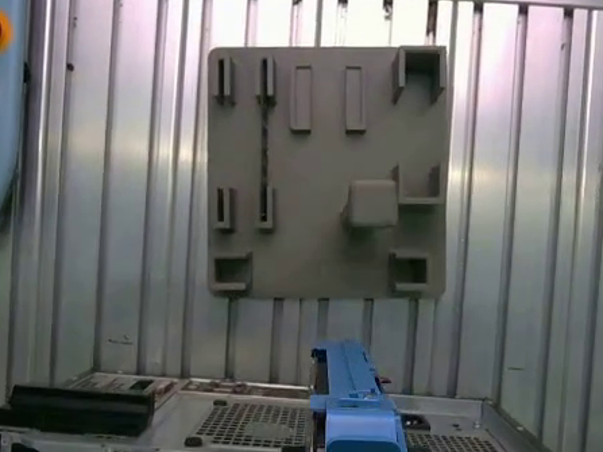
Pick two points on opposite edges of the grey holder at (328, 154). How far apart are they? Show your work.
Actual size ≈ 21.6 cm
Edge pixels: (327, 49), (327, 297)
Size in pixels = 297 − 49 = 248 px
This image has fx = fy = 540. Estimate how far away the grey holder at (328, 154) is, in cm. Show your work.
Distance from the camera = focal length × actual size ÷ size in pixels = 540 × 21.6 ÷ 248 = 47.0 cm
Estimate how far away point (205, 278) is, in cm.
47.5
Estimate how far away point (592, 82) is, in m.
0.47
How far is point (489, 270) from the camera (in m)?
0.47
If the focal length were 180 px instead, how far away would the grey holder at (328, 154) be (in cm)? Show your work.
Distance from the camera = focal length × actual size ÷ size in pixels = 180 × 21.6 ÷ 248 = 15.7 cm
